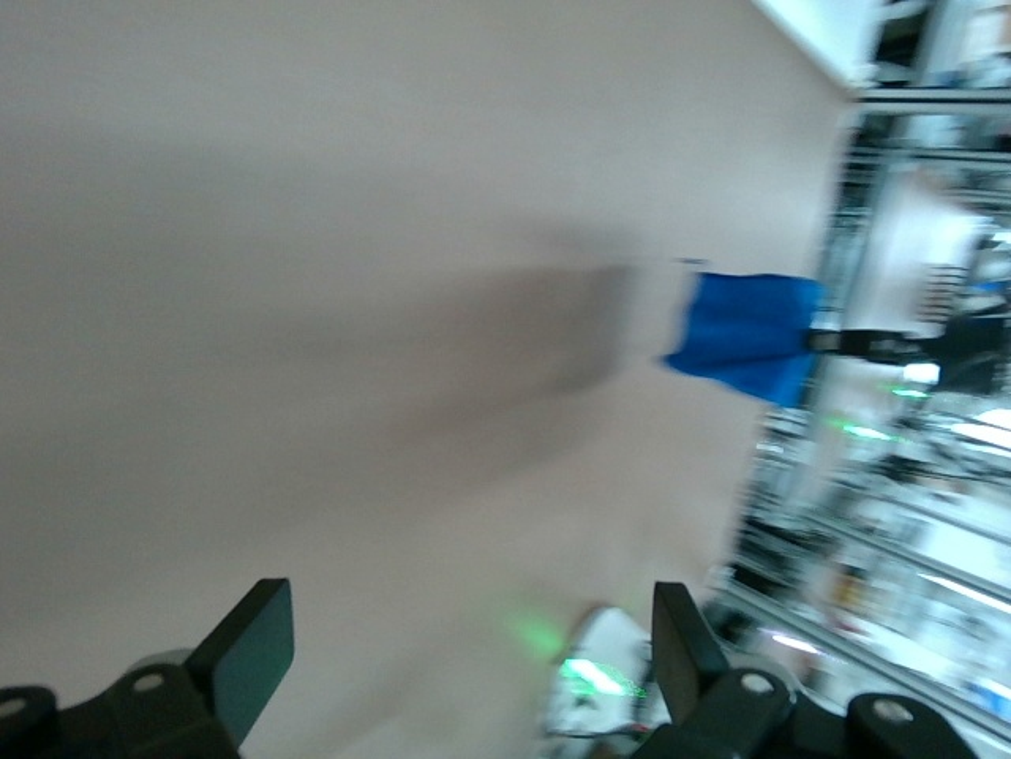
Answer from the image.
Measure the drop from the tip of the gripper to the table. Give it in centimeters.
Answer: The tips are 30 cm up.
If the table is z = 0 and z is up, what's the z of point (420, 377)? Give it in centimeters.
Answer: It's 0 cm up.
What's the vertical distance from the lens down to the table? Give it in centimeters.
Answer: It's 39 cm up.
